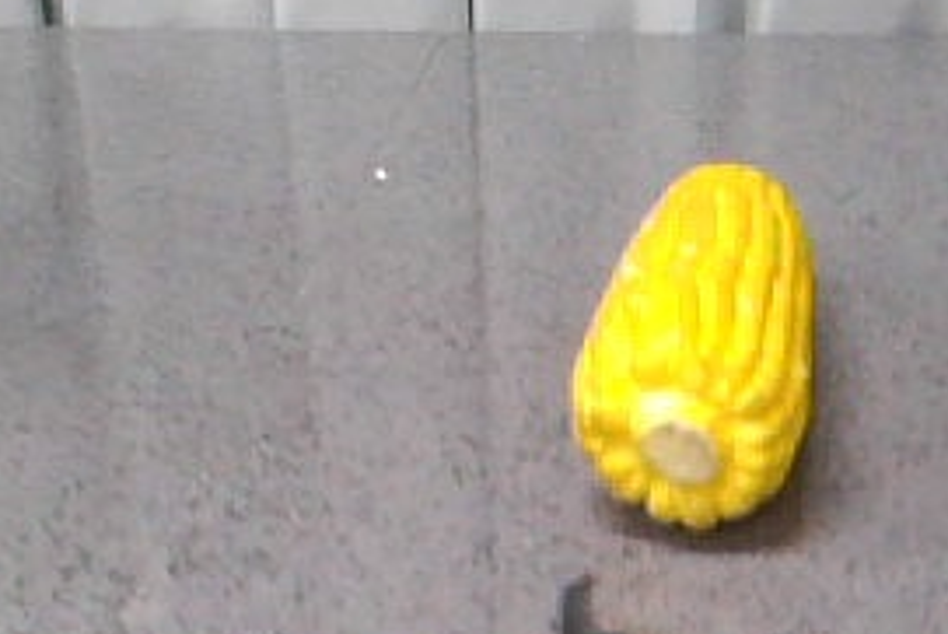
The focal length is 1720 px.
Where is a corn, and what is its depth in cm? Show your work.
Position in the image: (694, 369)
Edge pixels: (604, 302), (808, 384)
Apparent size = √((808 - 604)² + (384 - 302)²) = 220 px
Real size ≈ 4.9 cm
Depth = focal length × real size / apparent size = 1720 × 4.9 / 220 = 38.3 cm
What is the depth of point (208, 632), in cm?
34.7
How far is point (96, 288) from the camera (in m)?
0.514
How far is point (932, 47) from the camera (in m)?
0.745
